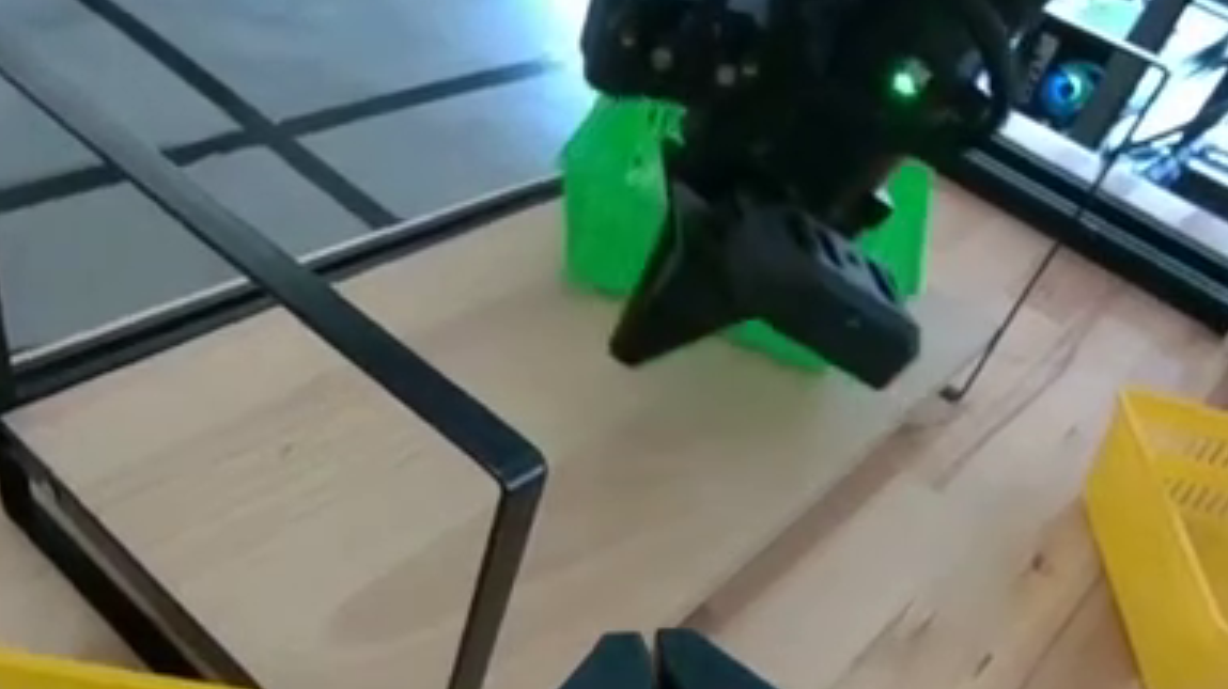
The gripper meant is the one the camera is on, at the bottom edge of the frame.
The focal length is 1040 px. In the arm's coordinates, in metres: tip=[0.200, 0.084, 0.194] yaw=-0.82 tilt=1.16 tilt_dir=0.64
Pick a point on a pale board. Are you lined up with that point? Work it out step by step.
Pale board: at (254, 520)
Where the gripper would land if it went straight down: below the image
Offset right in the image ≈ -0.066 m
Offset up in the image ≈ 0.165 m
Image right, in the arm's axes = (cos(yaw), sin(yaw)) = (cos(-0.82), sin(-0.82)) = (0.682, -0.731)
Image up, in the arm's axes = (-sin(yaw), cos(yaw)) = (0.731, 0.682)
Move = offset right * image right + offset up * image up = -0.066 * (0.682, -0.731) + 0.165 * (0.731, 0.682) = (0.076, 0.161) m
New position = tip + move = (0.200, 0.084) + (0.076, 0.161) = (0.276, 0.245) m
Distance to move = sqrt(0.076^2 + 0.161^2) = 0.178 m
Lined up (within 0.02 m)? 0.178 >= 0.02, so no
